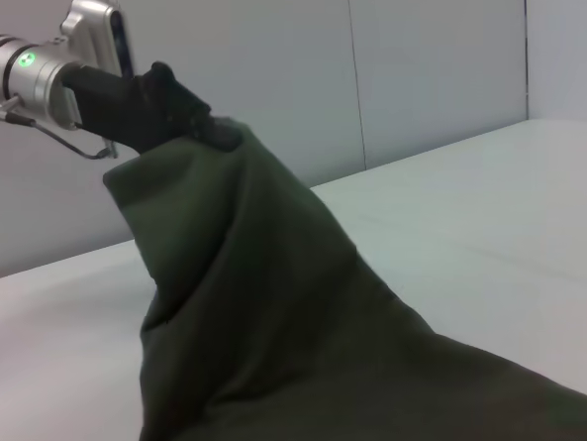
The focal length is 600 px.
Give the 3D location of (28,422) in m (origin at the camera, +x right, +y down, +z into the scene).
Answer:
(-0.201, 0.153, 0.461)

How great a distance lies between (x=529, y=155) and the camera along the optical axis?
0.982m

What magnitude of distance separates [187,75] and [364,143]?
13.83 inches

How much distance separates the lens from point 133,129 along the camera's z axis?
48.3 centimetres

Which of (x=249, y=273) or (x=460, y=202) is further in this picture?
(x=460, y=202)

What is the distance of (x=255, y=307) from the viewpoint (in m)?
0.442

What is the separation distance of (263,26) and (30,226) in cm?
46.1

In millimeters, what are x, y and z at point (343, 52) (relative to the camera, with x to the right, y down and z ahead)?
(87, -289, 1032)

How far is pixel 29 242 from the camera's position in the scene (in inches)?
33.51

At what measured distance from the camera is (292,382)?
0.438 m

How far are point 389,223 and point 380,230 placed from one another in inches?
1.02

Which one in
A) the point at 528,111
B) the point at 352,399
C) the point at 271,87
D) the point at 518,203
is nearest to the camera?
the point at 352,399

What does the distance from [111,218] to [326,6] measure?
48.8cm

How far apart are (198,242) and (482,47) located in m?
0.926

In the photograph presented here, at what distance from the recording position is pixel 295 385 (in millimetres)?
434

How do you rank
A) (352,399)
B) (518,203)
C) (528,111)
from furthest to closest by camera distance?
1. (528,111)
2. (518,203)
3. (352,399)

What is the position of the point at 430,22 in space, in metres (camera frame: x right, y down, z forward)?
(0.249, -0.361, 1.099)

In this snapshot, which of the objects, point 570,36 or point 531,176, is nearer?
point 531,176

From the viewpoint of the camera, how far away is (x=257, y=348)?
1.449 feet

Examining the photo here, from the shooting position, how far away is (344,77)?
1044mm

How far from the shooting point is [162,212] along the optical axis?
43.7 centimetres

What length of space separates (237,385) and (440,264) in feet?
0.900

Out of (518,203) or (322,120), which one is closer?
(518,203)
